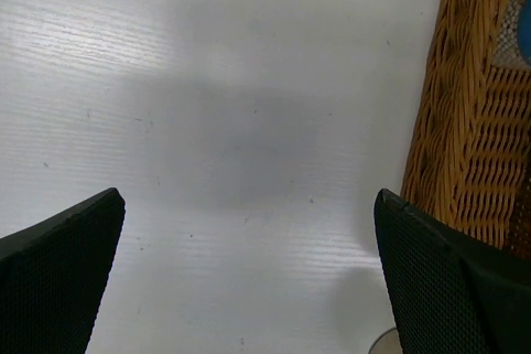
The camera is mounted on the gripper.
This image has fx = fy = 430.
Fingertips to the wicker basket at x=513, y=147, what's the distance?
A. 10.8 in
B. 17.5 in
A
